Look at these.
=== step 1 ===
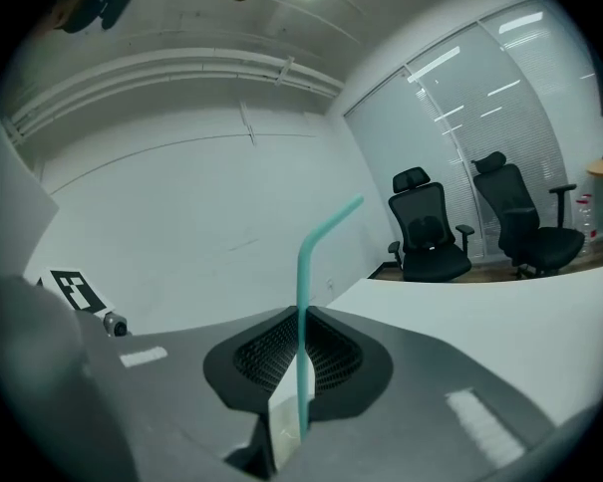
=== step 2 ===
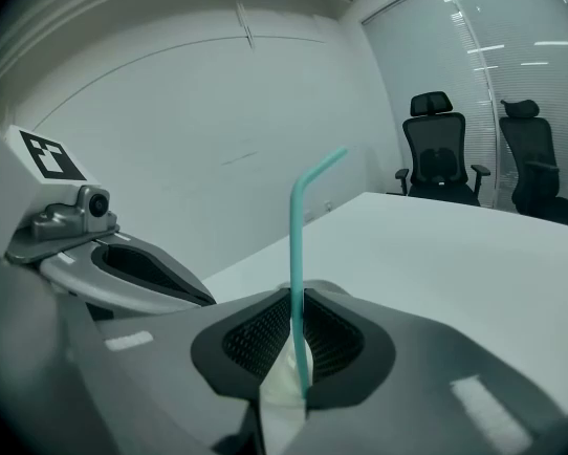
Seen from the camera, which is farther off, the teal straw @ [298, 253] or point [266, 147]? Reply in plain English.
Of the teal straw @ [298, 253] and point [266, 147], the more remote from the camera is point [266, 147].
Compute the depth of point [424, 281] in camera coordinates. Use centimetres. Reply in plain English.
Seen from the camera, point [424, 281] lies at a depth of 15 centimeters.
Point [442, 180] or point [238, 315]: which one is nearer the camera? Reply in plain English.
Between point [442, 180] and point [238, 315], the one more in the foreground is point [238, 315].
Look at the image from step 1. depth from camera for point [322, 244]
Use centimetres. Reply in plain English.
Along the camera's viewing axis, point [322, 244] is 154 centimeters out.
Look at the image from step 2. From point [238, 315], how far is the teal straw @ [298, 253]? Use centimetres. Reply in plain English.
The actual distance between point [238, 315] and the teal straw @ [298, 253] is close to 5 centimeters.
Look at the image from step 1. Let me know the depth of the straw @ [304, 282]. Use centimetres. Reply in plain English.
The z-distance from the camera to the straw @ [304, 282] is 10 centimeters.
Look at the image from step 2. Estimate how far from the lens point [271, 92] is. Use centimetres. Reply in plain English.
The distance from the camera to point [271, 92] is 105 centimeters.
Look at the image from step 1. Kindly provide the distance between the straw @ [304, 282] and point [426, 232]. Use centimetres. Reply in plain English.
The distance of the straw @ [304, 282] from point [426, 232] is about 145 centimeters.
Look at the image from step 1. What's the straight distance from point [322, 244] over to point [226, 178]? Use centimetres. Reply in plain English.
The straight-line distance between point [322, 244] and point [226, 178] is 110 centimeters.
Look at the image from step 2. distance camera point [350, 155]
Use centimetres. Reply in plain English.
Seen from the camera, point [350, 155] lies at a depth of 147 centimeters.
